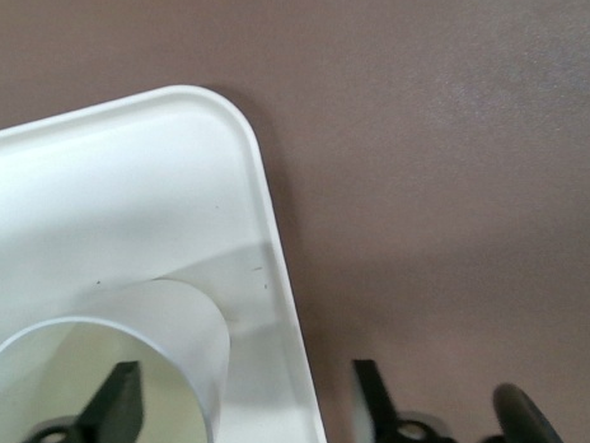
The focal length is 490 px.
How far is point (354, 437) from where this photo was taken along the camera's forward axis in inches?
9.09

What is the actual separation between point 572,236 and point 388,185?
8.1 cm

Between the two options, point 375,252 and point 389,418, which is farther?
point 375,252

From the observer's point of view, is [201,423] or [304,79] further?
[304,79]

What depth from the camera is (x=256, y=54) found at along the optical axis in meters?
0.209

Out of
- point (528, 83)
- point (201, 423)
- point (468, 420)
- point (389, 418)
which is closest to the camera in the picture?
point (389, 418)

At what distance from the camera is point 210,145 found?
0.211 metres

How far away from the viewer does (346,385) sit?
0.747 ft

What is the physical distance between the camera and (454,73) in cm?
20.6

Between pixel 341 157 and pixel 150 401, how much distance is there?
13.1 cm

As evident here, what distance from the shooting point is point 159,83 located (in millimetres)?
213

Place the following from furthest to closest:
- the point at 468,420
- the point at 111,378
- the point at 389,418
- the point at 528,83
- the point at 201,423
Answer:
the point at 468,420, the point at 528,83, the point at 201,423, the point at 111,378, the point at 389,418

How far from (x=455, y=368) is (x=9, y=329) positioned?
20.8 centimetres

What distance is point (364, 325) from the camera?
0.732 feet

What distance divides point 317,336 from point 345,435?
0.049m

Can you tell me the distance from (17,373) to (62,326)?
2.1 centimetres

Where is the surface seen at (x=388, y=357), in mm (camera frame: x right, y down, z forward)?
(42, 60, 225)

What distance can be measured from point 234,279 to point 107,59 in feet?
0.371

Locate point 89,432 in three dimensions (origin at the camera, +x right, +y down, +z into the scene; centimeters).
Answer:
(-4.9, 5.1, 11.8)

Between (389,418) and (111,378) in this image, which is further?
(111,378)

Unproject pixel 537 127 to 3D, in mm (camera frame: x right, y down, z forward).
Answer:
(101, -39, 207)

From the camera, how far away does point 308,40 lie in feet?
0.679

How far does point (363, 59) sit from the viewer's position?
207 mm
